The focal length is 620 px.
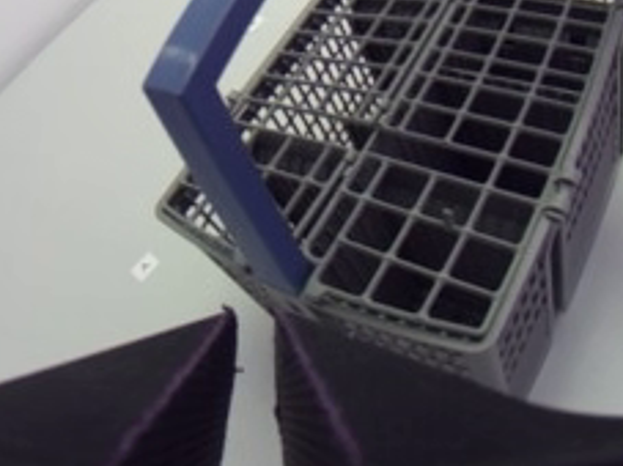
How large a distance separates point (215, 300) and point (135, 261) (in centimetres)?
7.8

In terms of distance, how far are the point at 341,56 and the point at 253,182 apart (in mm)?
124

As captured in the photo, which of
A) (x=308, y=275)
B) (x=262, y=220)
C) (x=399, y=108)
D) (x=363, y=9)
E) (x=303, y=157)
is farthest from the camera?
(x=363, y=9)

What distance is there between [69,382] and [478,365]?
5.80 inches

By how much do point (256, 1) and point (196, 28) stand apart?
18 mm

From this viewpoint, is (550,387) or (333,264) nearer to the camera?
(333,264)

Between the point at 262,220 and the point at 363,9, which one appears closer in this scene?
the point at 262,220

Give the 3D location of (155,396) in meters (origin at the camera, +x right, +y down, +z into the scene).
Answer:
(-0.016, 0.018, 0.063)

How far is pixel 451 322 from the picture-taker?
0.619 ft

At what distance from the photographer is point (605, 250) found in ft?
0.962

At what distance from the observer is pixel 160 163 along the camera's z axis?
1.490 feet

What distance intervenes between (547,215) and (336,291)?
0.240ft

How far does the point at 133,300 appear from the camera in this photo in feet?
1.288

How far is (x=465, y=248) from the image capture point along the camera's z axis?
196 mm

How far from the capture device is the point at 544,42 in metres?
0.222

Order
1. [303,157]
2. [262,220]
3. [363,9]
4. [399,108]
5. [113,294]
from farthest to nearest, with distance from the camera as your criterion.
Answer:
[113,294] > [363,9] > [303,157] > [399,108] > [262,220]

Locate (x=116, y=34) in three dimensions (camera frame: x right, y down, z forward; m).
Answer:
(-0.197, -0.200, 0.586)

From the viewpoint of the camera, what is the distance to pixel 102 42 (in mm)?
587

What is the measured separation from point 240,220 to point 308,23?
134mm

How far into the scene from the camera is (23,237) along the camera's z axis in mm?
471

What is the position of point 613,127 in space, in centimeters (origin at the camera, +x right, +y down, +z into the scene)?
(13.4, -4.3, 24.9)

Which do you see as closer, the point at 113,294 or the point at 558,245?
the point at 558,245

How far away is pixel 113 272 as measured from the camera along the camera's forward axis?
1.351ft
